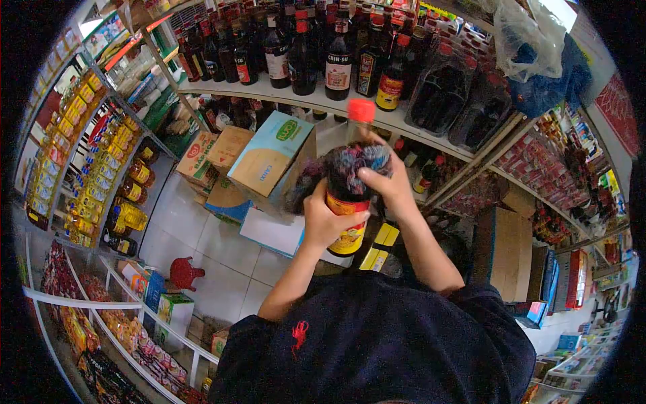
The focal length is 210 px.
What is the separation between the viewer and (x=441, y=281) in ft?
0.946

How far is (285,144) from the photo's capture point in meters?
0.520

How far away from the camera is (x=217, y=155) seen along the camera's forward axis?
2.399 ft

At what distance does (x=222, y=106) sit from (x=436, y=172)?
1.045 metres

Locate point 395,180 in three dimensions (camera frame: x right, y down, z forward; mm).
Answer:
(83, -29, 249)

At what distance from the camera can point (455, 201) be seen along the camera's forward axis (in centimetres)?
76.5

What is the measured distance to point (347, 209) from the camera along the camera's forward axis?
10.88 inches

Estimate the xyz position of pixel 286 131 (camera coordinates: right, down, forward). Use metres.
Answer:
(-0.116, -0.196, 0.533)

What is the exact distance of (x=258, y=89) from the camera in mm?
604

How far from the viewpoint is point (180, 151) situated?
140.9 centimetres

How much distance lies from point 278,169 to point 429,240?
1.256 feet

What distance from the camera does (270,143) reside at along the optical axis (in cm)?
52.0

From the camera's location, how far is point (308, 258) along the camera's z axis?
11.85 inches

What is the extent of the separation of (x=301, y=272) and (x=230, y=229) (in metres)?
1.196

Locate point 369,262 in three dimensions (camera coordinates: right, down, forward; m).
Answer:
(0.163, 0.237, 0.802)

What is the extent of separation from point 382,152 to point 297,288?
9.56 inches
